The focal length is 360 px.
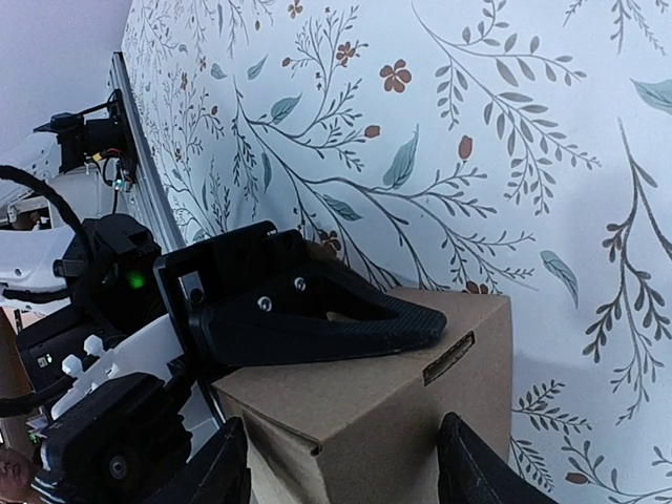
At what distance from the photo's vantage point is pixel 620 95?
8.7 centimetres

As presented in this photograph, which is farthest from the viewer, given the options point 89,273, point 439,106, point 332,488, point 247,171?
point 247,171

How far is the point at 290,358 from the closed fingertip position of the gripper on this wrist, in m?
0.033

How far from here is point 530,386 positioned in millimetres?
130

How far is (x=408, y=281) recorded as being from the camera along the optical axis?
0.168 metres

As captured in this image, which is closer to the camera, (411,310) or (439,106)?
(411,310)

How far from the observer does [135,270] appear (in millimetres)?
207

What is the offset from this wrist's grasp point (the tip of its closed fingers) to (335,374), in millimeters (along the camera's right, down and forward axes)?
(-2, -15, 12)

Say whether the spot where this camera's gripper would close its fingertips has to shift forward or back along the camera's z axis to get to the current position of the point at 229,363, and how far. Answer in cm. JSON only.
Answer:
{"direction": "forward", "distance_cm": 2.9}

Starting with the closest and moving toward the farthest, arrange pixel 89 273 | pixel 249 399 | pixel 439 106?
pixel 249 399
pixel 439 106
pixel 89 273

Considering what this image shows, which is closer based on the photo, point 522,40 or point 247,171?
point 522,40

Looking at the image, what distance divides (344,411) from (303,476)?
0.84 inches

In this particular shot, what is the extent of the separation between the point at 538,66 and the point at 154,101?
1.386 ft

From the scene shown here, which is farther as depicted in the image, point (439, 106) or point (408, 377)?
point (439, 106)

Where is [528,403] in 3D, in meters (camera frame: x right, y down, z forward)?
(0.083, 0.067, 0.131)

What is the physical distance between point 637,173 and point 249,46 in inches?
9.59

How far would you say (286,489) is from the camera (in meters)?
0.091

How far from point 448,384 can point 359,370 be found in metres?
0.029

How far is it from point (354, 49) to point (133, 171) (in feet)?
1.467

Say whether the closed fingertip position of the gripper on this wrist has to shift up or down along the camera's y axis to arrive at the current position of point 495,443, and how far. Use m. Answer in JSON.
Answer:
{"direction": "down", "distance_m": 0.032}

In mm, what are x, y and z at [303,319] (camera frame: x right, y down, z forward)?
(-11, 23, 115)

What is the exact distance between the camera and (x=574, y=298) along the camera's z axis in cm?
11.3

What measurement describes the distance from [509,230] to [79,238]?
262 mm

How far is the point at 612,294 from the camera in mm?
102

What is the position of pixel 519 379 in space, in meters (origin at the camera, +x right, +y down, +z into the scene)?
(0.078, 0.056, 0.134)

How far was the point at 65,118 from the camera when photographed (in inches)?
16.00

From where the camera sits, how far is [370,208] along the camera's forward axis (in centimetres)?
17.6
